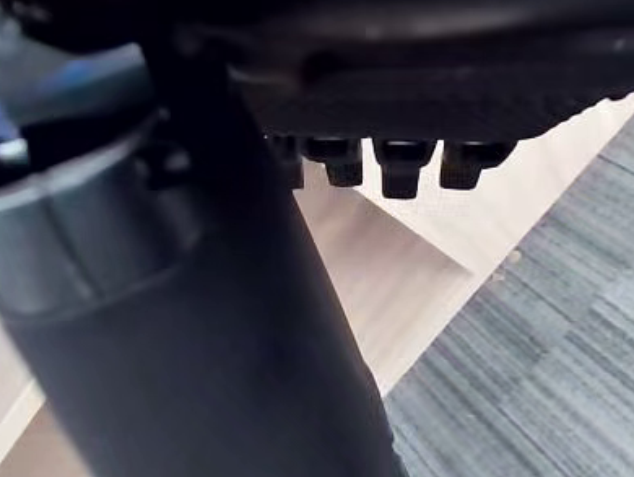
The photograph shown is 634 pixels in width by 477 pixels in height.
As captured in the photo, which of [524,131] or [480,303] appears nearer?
[524,131]

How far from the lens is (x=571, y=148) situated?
532mm

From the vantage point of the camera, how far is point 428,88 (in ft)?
0.20

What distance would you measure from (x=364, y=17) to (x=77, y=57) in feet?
0.09

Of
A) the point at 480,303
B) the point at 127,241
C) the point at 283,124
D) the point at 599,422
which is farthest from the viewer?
the point at 480,303

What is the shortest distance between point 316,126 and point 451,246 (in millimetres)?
520

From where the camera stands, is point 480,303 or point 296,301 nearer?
point 296,301

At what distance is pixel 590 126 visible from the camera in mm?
526

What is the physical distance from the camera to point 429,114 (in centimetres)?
7.1

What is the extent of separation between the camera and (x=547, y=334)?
0.56 m

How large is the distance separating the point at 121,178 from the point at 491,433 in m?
0.62

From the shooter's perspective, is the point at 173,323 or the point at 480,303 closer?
the point at 173,323

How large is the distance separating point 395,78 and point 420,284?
0.55 m

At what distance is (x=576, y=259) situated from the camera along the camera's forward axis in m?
0.56

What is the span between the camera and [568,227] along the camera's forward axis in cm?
57.1

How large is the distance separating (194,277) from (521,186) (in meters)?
0.55

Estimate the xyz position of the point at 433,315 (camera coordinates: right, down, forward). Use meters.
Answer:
(0.140, 0.091, 0.575)

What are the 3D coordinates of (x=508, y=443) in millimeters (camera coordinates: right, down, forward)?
(226, 242, 556)

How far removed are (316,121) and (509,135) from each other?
0.03 m

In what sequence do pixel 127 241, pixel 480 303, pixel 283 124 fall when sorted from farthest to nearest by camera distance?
pixel 480 303 > pixel 283 124 > pixel 127 241

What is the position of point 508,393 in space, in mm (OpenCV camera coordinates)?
(231, 187, 569)

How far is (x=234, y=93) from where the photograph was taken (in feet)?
0.19

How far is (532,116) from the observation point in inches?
2.80
